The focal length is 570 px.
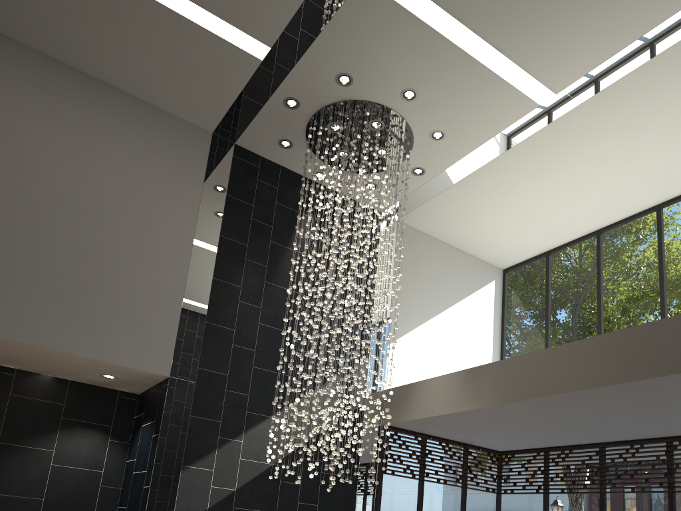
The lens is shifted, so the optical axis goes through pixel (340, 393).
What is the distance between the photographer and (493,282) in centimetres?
958

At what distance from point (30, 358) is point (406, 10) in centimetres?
506

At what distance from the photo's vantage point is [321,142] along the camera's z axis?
7045 millimetres

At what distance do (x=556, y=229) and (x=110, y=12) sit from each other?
624 centimetres

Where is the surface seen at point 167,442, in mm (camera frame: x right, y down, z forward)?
(-1866, 527, 6200)

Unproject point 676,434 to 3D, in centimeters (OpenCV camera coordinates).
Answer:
(390, 48, 665)

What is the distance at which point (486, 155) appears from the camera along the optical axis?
6987mm

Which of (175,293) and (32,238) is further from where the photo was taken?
(175,293)

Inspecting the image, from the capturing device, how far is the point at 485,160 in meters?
7.09

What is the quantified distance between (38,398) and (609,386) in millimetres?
6162

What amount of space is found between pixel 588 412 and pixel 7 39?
23.5 feet

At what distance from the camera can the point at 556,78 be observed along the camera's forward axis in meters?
5.76

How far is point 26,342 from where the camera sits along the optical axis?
559 cm

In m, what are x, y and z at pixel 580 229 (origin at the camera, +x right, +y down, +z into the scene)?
(3.49, -2.39, 8.34)

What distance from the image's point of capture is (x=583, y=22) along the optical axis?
5.14 metres

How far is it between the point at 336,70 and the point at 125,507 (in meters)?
5.35

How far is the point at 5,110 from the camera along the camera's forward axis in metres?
5.81

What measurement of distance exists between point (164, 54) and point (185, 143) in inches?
40.9

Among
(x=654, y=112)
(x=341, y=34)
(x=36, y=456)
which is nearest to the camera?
(x=341, y=34)

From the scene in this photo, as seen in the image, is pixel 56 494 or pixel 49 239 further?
pixel 56 494

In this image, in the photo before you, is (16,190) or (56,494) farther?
(56,494)

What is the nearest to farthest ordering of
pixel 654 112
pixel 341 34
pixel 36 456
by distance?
pixel 341 34
pixel 654 112
pixel 36 456

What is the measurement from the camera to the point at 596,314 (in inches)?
317
